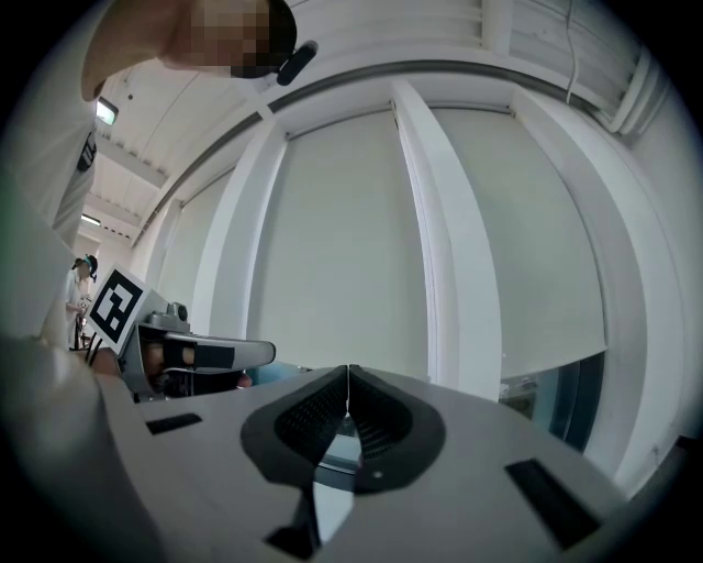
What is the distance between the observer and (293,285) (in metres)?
0.604

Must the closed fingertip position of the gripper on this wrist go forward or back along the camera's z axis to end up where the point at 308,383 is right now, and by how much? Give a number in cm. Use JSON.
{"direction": "back", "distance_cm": 2.5}

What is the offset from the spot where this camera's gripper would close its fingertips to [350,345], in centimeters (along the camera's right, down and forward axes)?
(0.6, 14.1, 39.0)

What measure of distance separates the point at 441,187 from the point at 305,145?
3.010ft

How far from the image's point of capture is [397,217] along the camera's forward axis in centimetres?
54.8

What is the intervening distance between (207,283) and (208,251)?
0.519 ft

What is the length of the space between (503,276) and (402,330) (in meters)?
0.362

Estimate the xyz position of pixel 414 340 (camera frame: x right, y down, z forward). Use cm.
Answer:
(18.3, 16.4, 44.7)

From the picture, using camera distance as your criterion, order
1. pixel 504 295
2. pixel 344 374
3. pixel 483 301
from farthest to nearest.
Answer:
pixel 504 295 → pixel 483 301 → pixel 344 374

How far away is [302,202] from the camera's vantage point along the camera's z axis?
0.691 m

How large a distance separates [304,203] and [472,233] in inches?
25.89

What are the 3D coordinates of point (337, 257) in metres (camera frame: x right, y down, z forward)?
(-0.048, -0.091, 0.577)

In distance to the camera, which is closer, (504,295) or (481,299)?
(481,299)

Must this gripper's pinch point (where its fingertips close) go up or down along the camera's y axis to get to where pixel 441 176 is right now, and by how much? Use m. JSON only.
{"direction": "up", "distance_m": 0.320}

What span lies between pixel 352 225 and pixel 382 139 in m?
0.534

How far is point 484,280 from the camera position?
266 millimetres

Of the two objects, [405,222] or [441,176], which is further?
[405,222]

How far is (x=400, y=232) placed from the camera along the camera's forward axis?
20.96 inches

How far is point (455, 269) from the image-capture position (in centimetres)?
29.0

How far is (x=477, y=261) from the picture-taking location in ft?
0.912

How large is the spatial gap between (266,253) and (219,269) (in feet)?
0.694

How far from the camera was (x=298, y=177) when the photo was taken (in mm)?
748

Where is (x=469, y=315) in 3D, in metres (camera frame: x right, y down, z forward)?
(0.218, 0.058, 0.264)

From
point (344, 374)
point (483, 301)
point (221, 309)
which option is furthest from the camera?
point (221, 309)

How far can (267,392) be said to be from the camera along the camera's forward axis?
0.065 m

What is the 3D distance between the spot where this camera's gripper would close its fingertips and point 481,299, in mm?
296

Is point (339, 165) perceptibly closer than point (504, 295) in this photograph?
No
